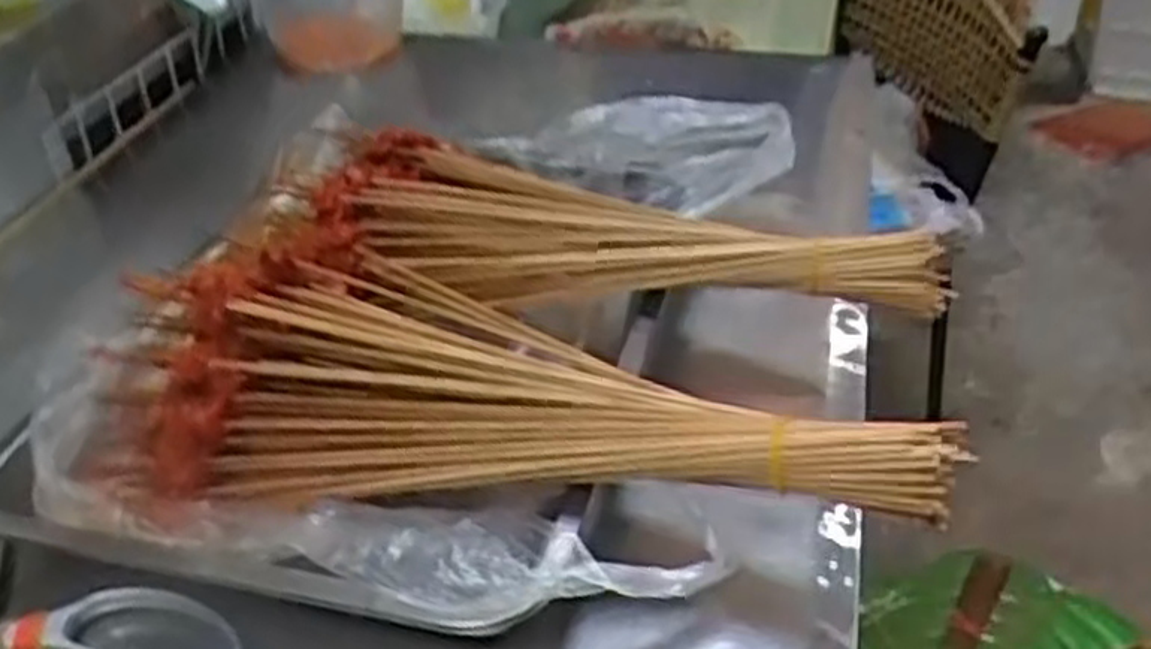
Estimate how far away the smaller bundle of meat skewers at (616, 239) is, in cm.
65.7
